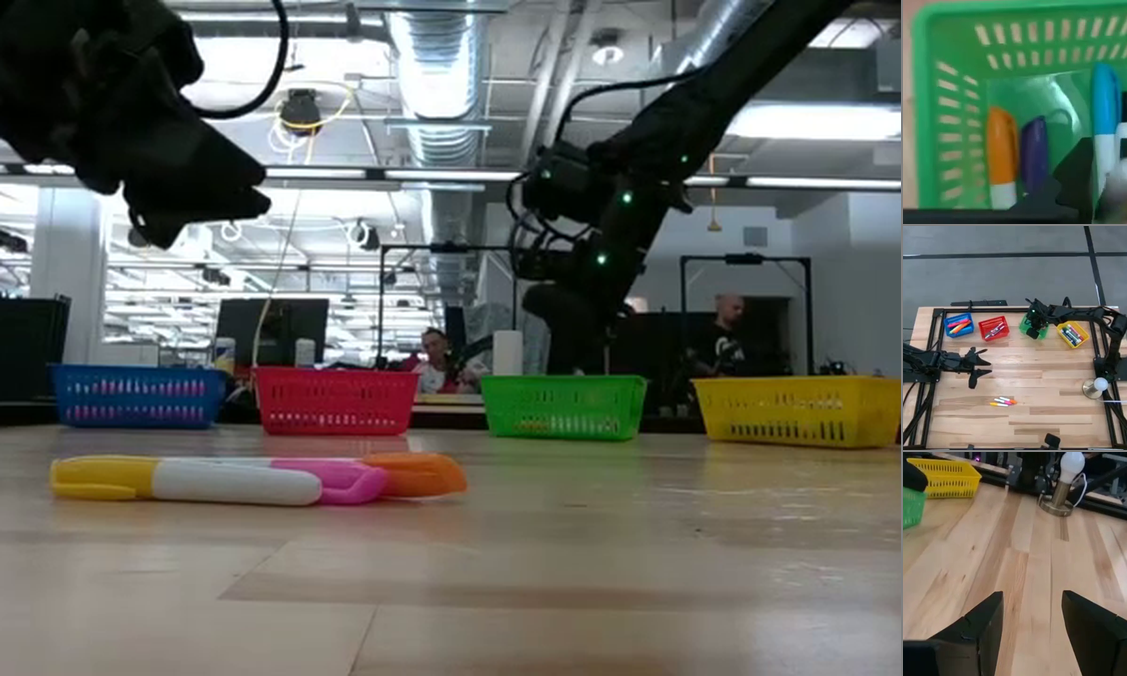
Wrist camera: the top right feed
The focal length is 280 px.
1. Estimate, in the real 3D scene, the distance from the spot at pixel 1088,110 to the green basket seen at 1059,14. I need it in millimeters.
62
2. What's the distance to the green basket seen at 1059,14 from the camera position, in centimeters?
11.1
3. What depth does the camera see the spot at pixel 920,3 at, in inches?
6.8
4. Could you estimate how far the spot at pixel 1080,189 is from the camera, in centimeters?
6.6
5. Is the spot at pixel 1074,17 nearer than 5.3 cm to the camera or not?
no
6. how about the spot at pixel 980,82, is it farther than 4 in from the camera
yes
